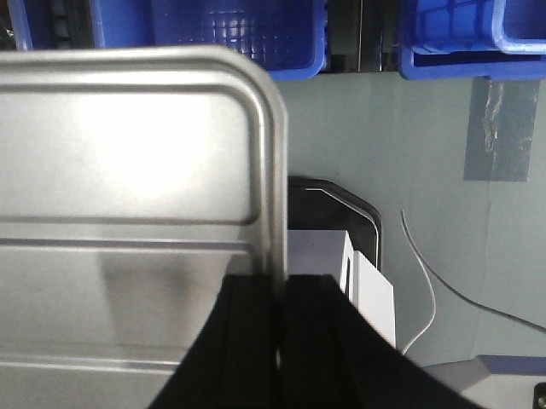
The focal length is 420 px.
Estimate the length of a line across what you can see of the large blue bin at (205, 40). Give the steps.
Physical size ≈ 32.0 cm
Opposite edges: (94, 40), (324, 40)
Apparent size = 324 − 94 = 230 px
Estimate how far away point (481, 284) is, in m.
1.019
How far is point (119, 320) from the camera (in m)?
0.152
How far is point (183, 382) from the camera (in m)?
0.076
